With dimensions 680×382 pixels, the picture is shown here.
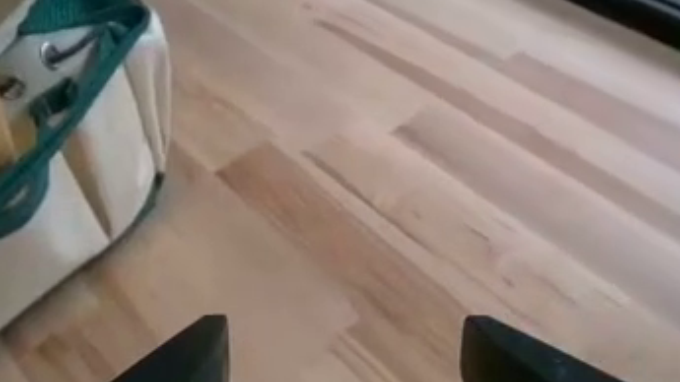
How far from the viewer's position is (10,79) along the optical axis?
20.1cm

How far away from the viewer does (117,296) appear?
0.291 metres

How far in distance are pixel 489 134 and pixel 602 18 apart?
14.4 cm

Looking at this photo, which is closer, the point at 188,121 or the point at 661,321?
the point at 661,321

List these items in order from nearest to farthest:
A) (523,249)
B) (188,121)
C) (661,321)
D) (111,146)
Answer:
(111,146) → (661,321) → (523,249) → (188,121)

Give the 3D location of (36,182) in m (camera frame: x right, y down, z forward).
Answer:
(-0.097, -0.003, 0.196)

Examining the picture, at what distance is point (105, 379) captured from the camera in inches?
10.32

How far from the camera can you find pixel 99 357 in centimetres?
26.9

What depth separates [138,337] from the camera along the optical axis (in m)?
0.277

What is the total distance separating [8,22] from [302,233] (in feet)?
0.540

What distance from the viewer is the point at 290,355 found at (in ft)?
0.893

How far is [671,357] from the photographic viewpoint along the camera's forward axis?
0.274 m

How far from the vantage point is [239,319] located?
0.929 ft

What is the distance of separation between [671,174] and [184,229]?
0.256 metres

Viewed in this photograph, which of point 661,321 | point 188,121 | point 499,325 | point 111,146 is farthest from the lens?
point 188,121

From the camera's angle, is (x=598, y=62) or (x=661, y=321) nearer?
(x=661, y=321)

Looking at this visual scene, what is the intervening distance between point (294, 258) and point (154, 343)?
0.252 feet

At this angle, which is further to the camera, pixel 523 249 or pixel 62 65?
pixel 523 249

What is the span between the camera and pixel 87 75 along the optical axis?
20.5cm

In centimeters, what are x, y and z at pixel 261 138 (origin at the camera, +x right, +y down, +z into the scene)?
(-4.6, -2.9, 36.5)

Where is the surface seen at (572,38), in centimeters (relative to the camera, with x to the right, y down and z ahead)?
(14.9, -9.8, 42.7)

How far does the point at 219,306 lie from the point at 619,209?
0.674 ft

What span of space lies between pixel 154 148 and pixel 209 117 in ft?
0.259
